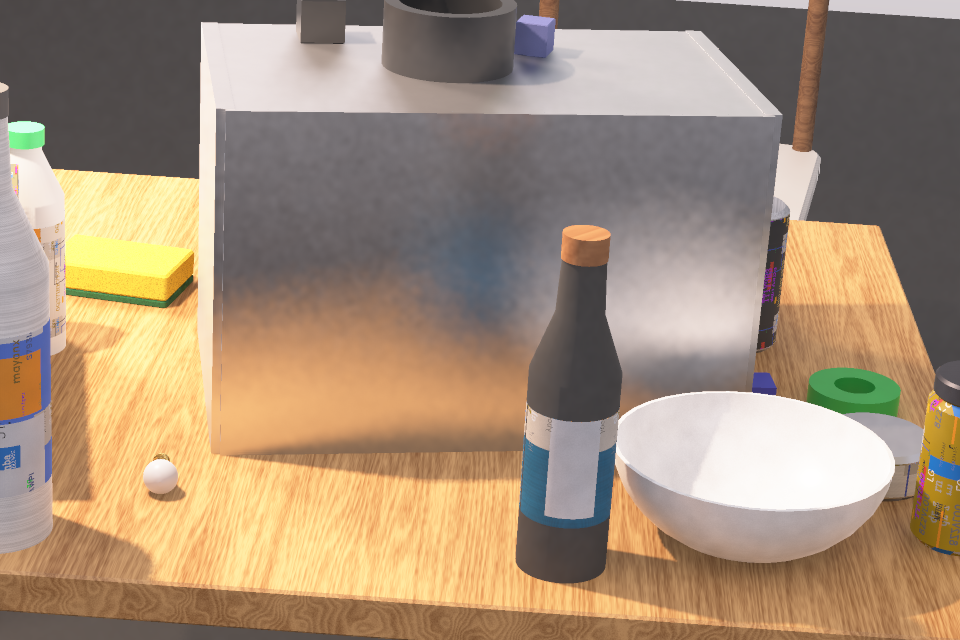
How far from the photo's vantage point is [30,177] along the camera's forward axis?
1.699 metres

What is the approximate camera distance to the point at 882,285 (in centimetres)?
201.0

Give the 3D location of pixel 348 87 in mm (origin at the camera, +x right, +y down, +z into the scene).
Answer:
(-93, -164, 1577)

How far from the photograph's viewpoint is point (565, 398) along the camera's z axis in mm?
1404

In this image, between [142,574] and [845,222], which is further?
[845,222]

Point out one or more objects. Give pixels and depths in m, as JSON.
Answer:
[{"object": "bottle", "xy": [571, 423], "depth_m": 1.409}]

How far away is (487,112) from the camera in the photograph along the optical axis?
153.9 cm

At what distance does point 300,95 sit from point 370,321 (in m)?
0.166

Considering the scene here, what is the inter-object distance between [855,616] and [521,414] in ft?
1.019

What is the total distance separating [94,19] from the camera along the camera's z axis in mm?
5460

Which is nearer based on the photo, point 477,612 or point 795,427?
point 477,612

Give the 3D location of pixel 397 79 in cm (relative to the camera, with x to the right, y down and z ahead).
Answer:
(-5.9, -17.3, 160.4)

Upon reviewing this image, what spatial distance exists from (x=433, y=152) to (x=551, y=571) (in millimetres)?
303

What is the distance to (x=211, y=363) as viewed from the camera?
158.8 centimetres

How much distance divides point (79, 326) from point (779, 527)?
65.5cm

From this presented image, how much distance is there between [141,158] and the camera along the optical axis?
4462mm

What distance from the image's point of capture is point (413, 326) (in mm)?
1587
